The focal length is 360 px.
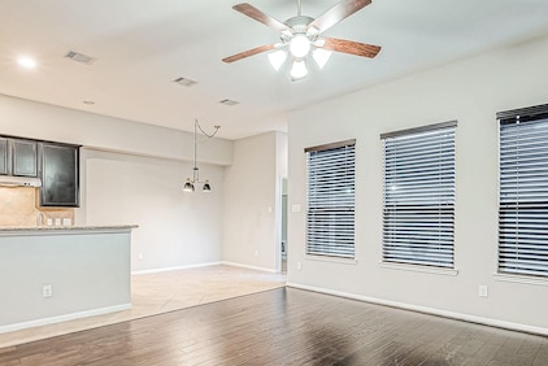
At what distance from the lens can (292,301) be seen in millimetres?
5103

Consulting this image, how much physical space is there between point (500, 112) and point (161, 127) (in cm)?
586

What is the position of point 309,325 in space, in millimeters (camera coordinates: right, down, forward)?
(398, 1631, 4020)

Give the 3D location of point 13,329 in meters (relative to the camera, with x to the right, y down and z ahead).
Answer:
(-2.78, 1.56, 3.54)

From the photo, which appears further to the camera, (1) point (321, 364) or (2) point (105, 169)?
(2) point (105, 169)

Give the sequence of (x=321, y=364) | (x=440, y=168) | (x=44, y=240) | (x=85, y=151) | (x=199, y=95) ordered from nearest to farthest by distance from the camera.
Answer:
(x=321, y=364) → (x=44, y=240) → (x=440, y=168) → (x=199, y=95) → (x=85, y=151)

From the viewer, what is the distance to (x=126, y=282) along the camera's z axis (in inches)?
178

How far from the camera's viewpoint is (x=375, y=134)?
5.32 meters

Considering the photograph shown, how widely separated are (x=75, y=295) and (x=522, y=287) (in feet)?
16.6

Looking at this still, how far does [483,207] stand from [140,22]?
422 centimetres

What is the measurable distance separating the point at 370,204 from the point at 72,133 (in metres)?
5.17

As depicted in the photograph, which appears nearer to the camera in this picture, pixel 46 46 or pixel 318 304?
pixel 46 46

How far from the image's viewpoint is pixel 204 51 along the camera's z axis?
13.5 ft

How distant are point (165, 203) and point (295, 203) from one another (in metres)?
3.25

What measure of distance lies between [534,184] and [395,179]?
155 centimetres

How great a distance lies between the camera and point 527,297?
13.0ft

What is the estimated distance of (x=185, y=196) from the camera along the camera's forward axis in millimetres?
8293

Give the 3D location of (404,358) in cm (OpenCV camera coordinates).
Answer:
(114, 155, 313)

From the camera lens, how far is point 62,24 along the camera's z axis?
347 centimetres

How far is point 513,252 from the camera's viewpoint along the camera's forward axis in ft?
13.5

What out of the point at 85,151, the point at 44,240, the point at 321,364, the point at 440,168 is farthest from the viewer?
the point at 85,151

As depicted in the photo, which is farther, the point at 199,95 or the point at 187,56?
the point at 199,95

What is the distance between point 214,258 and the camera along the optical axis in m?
8.78
